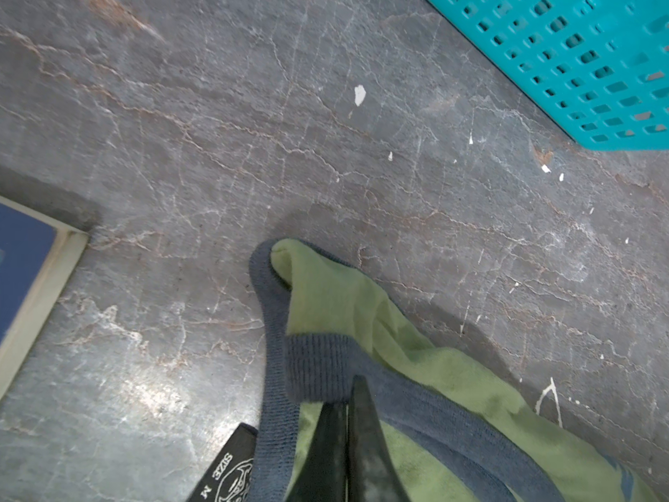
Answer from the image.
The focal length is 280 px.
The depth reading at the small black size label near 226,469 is 0.132 m.
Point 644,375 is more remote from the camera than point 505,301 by 0.028 m.
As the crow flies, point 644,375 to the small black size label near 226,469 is 0.282 m.
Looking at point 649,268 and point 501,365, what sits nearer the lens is point 501,365.
